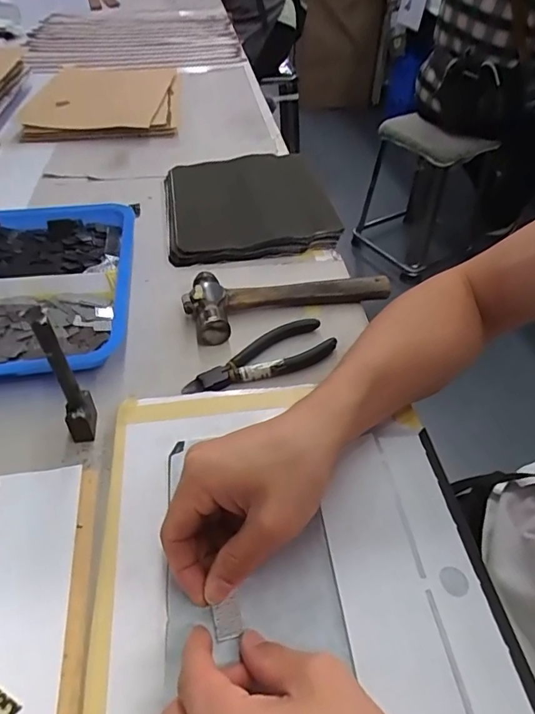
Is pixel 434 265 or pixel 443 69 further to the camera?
pixel 434 265

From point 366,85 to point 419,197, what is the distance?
113.0 centimetres

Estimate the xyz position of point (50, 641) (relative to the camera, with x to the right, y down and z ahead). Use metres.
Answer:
(-0.130, 0.170, 0.287)

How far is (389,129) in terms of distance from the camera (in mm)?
1512

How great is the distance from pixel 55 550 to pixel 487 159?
1653mm

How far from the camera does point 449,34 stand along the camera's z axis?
1.323m

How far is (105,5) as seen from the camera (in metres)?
1.561

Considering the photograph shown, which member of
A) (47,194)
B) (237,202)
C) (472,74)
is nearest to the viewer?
(47,194)

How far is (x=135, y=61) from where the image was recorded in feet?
3.880

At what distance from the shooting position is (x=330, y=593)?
0.959 feet

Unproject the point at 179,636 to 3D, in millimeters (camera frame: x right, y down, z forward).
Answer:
(-52, 163, 281)

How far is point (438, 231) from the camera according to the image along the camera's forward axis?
5.178 ft

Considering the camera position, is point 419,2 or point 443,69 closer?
point 443,69

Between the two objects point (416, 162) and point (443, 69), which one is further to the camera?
point (416, 162)

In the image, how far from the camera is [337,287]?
0.502m

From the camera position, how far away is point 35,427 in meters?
0.390

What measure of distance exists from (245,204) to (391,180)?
3.400 feet

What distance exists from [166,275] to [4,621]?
0.349 m

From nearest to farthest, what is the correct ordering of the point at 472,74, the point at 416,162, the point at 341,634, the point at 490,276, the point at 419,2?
the point at 341,634
the point at 490,276
the point at 472,74
the point at 416,162
the point at 419,2

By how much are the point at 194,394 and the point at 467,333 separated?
233 millimetres

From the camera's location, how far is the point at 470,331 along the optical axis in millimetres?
401

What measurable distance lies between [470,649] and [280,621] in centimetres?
10.8

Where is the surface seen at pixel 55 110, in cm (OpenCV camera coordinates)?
(-37.5, -43.6, 85.2)
